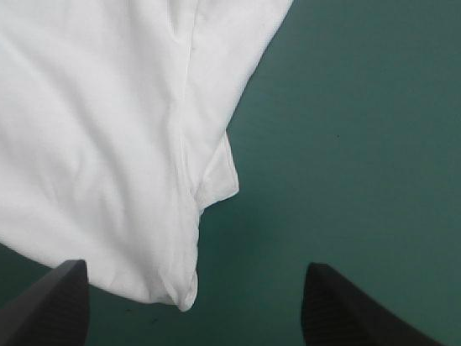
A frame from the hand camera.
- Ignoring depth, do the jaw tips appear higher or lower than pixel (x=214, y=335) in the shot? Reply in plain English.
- The jaw tips are higher in the shot.
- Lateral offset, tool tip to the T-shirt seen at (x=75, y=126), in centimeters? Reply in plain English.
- The lateral offset of the T-shirt seen at (x=75, y=126) from the gripper fingertips is 8 cm to the left.
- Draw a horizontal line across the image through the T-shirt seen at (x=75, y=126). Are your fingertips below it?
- Yes.
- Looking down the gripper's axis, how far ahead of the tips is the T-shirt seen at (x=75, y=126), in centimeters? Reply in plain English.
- Along the gripper's pointing direction, the T-shirt seen at (x=75, y=126) lies ahead of the fingertips by 17 cm.
